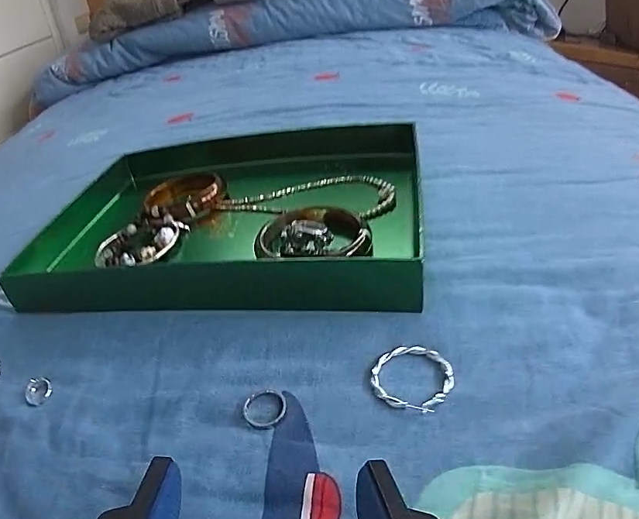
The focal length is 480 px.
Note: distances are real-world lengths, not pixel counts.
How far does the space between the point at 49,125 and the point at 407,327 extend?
40.10 inches

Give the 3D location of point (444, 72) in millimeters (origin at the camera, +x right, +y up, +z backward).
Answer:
(209, 316, -737)

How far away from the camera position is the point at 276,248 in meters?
0.317

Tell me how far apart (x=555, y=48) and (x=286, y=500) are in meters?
1.580

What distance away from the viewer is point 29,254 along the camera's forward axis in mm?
331

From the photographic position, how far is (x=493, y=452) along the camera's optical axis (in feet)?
0.588

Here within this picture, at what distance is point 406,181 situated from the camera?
38.7 centimetres

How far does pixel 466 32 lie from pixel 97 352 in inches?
47.39

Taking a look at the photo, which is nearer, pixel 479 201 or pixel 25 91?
pixel 479 201

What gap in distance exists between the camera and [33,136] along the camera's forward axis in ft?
2.923

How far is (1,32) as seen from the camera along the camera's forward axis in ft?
4.473

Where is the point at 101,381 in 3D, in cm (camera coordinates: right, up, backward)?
(-12.3, -6.6, -24.4)

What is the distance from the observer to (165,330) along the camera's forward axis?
27.0 centimetres

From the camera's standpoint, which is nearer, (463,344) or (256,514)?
(256,514)

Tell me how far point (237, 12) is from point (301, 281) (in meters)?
1.194

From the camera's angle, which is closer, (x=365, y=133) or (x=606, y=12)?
(x=365, y=133)

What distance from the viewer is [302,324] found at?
257 mm
